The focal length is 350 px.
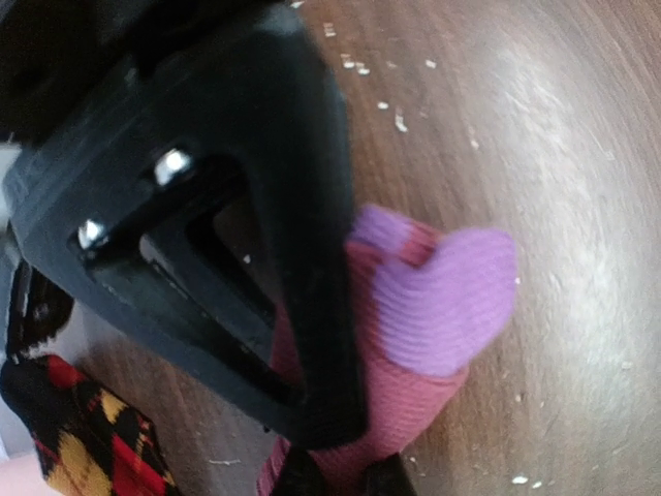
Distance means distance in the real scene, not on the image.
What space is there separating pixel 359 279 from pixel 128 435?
0.503 ft

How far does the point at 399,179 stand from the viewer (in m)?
0.103

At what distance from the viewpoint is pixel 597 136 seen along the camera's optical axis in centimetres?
8.2

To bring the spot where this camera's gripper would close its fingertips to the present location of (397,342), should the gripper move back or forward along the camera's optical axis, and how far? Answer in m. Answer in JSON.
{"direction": "back", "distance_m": 0.031}

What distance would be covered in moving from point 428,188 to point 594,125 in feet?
0.192

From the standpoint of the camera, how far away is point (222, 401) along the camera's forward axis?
0.415 ft

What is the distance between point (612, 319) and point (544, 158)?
2.09 inches

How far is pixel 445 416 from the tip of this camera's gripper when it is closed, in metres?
0.033

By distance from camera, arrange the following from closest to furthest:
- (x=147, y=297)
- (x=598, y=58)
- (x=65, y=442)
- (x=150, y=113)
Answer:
(x=150, y=113) < (x=147, y=297) < (x=598, y=58) < (x=65, y=442)

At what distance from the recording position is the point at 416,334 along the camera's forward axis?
0.060m

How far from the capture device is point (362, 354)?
64mm

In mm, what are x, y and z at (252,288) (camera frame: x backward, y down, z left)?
(-94, 8, 24)

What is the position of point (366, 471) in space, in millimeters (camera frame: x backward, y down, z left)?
(-67, 47, -6)

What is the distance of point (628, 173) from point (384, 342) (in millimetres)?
92

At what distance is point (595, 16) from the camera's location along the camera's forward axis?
7.8cm

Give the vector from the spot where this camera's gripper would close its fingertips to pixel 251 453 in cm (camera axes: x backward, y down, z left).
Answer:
(-3.0, 2.6, 3.7)

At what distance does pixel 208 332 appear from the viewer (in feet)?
0.205

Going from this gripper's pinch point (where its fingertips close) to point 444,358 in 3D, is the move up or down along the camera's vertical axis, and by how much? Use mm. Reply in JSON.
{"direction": "up", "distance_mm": 34}

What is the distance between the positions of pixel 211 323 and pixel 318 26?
0.364 feet

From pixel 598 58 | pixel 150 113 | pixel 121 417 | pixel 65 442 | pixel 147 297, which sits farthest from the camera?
pixel 121 417

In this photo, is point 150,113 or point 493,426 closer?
point 150,113

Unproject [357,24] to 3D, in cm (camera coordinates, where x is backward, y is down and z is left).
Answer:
(-10.5, -8.4, -0.7)

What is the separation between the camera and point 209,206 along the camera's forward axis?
3.45 inches

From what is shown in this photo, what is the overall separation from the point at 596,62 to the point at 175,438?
0.227 m

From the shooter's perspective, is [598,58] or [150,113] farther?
[598,58]

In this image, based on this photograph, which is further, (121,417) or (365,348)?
(121,417)

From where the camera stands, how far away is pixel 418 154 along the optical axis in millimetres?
101
